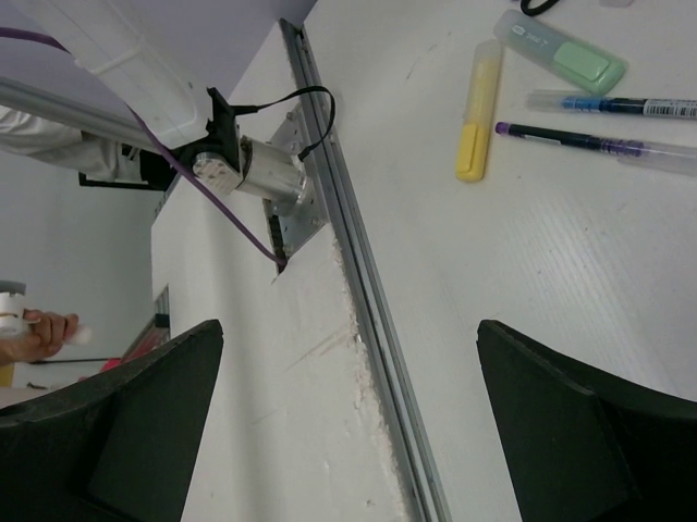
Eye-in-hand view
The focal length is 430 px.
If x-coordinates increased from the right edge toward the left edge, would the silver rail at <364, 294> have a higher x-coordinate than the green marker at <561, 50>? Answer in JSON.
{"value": "yes"}

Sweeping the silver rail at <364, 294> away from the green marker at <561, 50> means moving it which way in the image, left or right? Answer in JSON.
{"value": "left"}

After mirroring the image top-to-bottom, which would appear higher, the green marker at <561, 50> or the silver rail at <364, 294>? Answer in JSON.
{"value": "the silver rail"}

